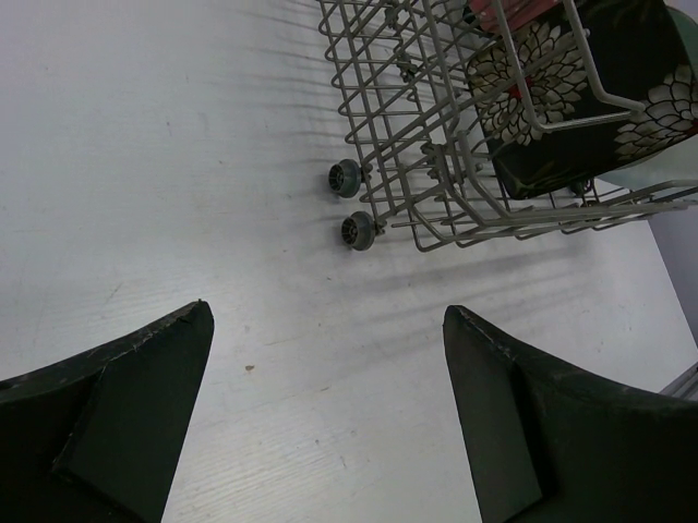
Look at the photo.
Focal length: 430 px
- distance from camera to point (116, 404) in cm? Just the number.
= 8.9
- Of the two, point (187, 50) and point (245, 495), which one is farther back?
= point (187, 50)
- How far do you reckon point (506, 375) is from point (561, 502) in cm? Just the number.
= 2.5
